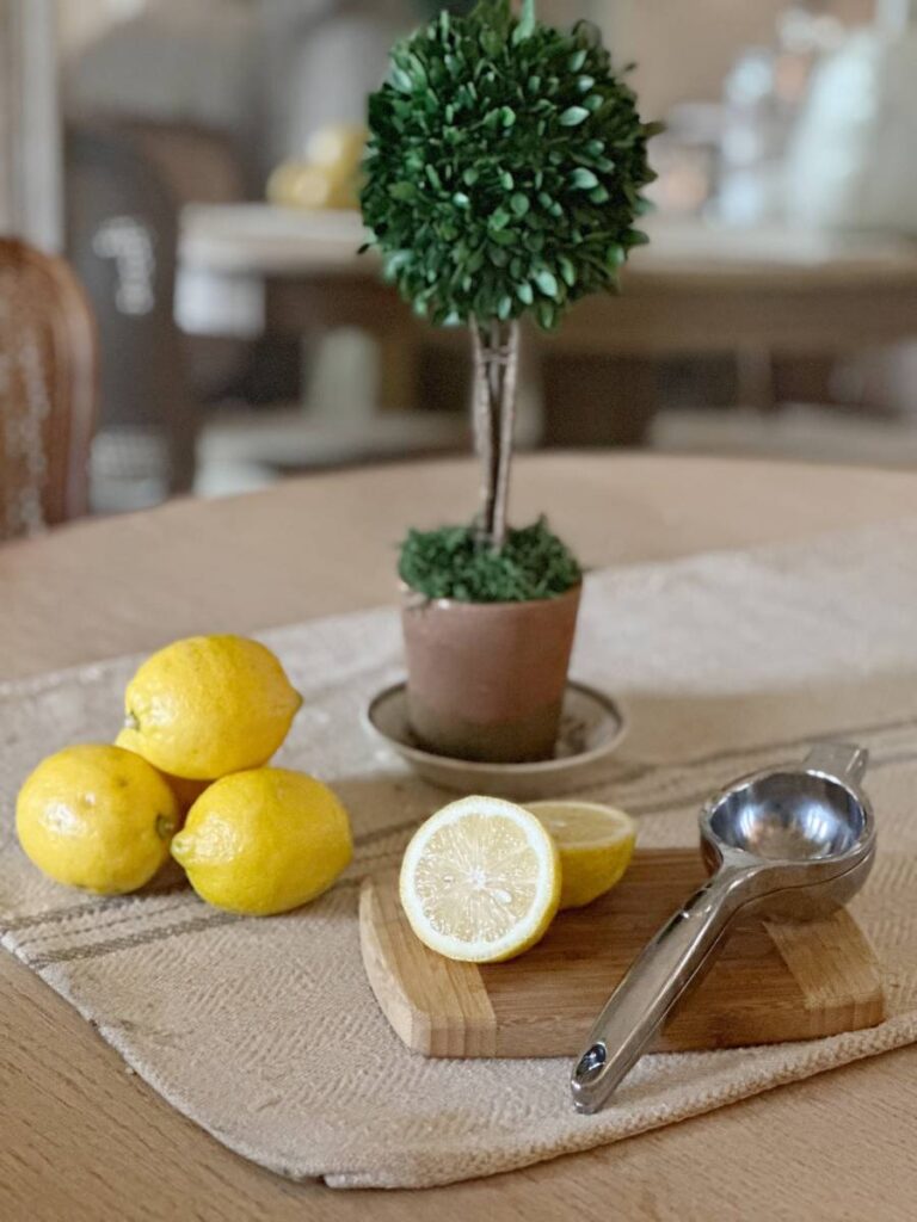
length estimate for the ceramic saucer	11.5 cm.
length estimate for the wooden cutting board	19.0 cm.
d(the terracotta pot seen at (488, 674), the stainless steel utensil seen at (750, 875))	21.9 cm.
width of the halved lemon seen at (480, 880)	6.1 cm.
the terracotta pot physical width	8.3 cm.
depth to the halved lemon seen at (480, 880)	91.1 cm.
